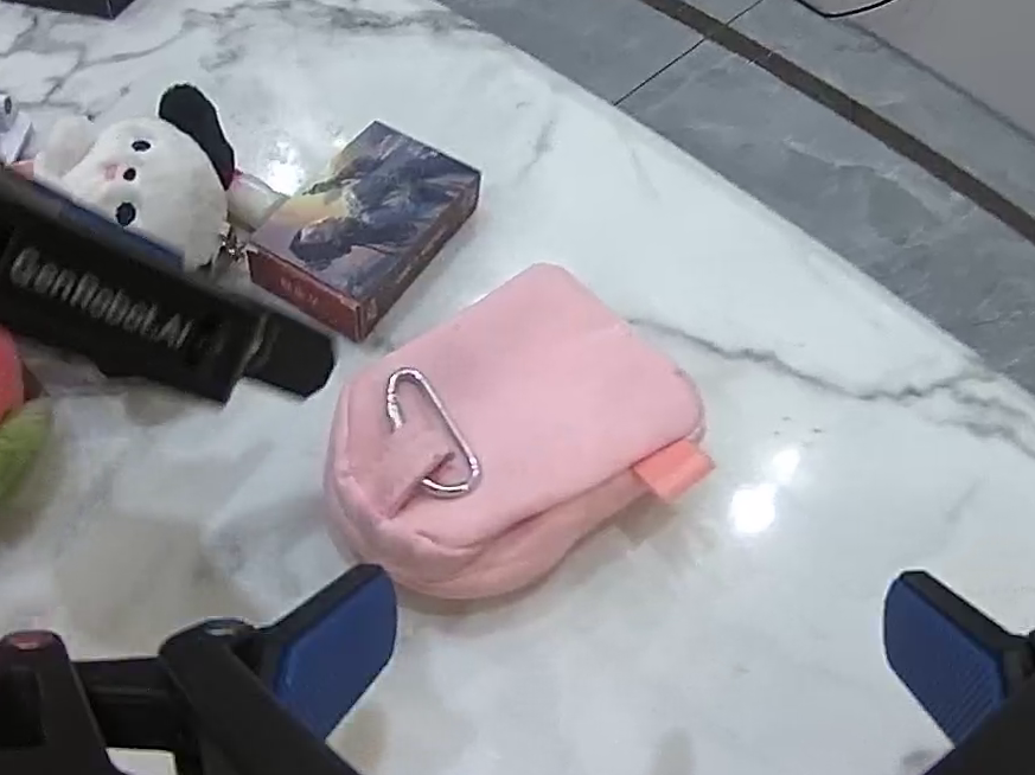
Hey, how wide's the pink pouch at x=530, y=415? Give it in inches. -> 3.3 in
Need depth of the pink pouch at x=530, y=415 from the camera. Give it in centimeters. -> 28.3 cm from the camera.
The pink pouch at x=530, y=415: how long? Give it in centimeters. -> 12.2 cm or so.
